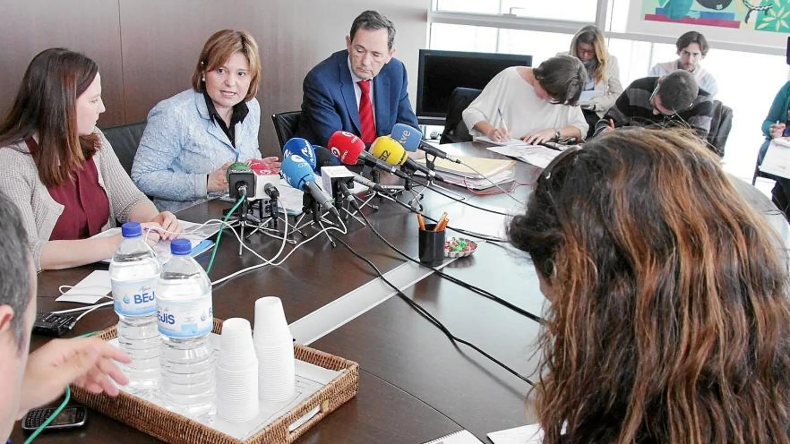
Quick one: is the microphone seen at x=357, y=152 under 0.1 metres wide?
Yes
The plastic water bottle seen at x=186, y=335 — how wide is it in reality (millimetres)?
91 millimetres
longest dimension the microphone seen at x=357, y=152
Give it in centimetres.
26.2 centimetres
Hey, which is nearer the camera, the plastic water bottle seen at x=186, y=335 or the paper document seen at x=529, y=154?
The plastic water bottle
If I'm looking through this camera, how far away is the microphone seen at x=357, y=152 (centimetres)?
313.3 centimetres
